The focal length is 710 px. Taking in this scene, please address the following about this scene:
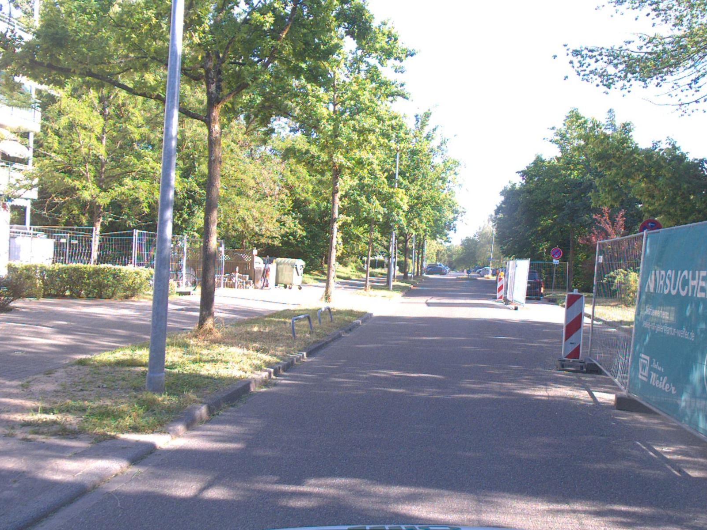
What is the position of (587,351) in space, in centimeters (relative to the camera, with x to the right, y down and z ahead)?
(456, 161, 1383)

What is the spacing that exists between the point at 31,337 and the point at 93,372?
3317 mm

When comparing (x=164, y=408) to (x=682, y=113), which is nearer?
(x=164, y=408)

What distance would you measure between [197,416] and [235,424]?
366mm

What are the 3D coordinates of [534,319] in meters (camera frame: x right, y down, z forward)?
(5.80, 1.65, 22.81)

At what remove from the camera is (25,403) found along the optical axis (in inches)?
277

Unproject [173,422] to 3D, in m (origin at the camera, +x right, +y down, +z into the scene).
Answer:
(-1.69, 1.41, 6.73)

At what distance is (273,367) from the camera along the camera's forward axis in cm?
1009

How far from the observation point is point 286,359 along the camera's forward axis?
1102 centimetres

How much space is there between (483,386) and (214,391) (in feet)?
11.6

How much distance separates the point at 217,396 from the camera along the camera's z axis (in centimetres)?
776

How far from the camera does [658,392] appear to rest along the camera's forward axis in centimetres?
731

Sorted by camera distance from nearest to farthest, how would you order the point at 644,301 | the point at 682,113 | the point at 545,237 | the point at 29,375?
the point at 644,301 < the point at 29,375 < the point at 682,113 < the point at 545,237

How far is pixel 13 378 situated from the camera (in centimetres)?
824

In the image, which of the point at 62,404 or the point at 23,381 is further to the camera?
the point at 23,381

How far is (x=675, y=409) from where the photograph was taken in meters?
6.84

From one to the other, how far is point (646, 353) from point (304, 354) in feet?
19.2

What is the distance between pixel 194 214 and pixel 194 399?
28.7m

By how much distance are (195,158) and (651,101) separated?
22660mm

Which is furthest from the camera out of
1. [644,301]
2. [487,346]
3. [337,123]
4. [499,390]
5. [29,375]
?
[337,123]

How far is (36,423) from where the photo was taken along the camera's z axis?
6.28 meters

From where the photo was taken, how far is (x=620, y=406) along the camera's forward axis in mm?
8190

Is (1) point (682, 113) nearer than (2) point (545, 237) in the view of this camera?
Yes
